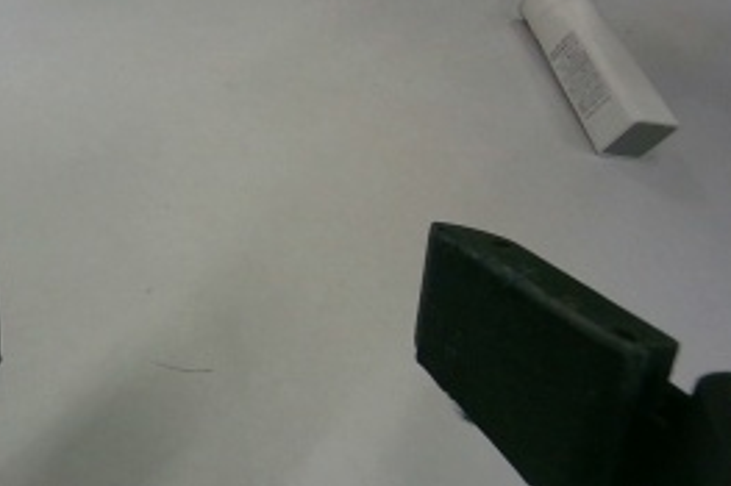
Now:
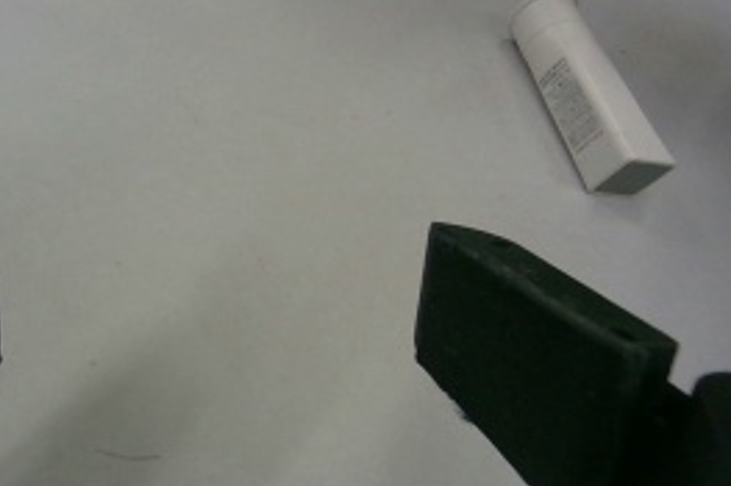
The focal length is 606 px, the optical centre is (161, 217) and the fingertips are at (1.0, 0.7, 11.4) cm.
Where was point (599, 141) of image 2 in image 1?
[606, 106]
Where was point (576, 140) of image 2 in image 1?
[585, 106]
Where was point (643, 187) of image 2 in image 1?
[649, 148]
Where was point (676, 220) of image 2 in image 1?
[682, 178]
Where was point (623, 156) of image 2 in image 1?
[630, 119]
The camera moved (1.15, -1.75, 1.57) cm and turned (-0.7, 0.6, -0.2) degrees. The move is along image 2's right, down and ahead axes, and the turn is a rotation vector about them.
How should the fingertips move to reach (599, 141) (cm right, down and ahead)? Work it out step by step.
Same point in image 1: (606, 106)
Lens distortion: small
Without the rotation = (606, 106) rotated by (0.7, -0.6, 0.2) degrees = (598, 101)
Shift in y = 101 - 141 = -40 px
Pixels from centre = 101 - 217 = -116 px
Depth = (focal length × move down - pixels from centre × move ahead) / shift = (606 × (-1.75) - (-116) × 1.57) / (-40) = (-1060.5 - (-182.12)) / (-40) = -878.38 / (-40) = 22.0 cm
Right of the camera ≈ 16.1 cm
Down from the camera ≈ -2.8 cm
Offset = (right, down, depth) - fingertips = (16.1, -2.8, 22.0) - (1.0, 0.7, 11.4) = (15.1, -3.5, 10.6) cm
Would the fingertips close on that exact spot? no
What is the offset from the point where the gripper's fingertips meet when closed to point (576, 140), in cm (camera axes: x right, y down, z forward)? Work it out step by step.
Same point in image 1: (585, 106)
Lens distortion: small
Without the rotation = (585, 106) rotated by (0.7, -0.6, 0.2) degrees = (577, 101)
Shift in y = 101 - 140 = -39 px
Pixels from centre = 101 - 217 = -116 px
Depth = (focal length × move down - pixels from centre × move ahead) / shift = (606 × (-1.75) - (-116) × 1.57) / (-39) = (-1060.5 - (-182.12)) / (-39) = -878.38 / (-39) = 22.5 cm
Right of the camera ≈ 15.6 cm
Down from the camera ≈ -2.9 cm
Offset = (right, down, depth) - fingertips = (15.6, -2.9, 22.5) - (1.0, 0.7, 11.4) = (14.6, -3.6, 11.1) cm
Would the fingertips close on that exact spot? no
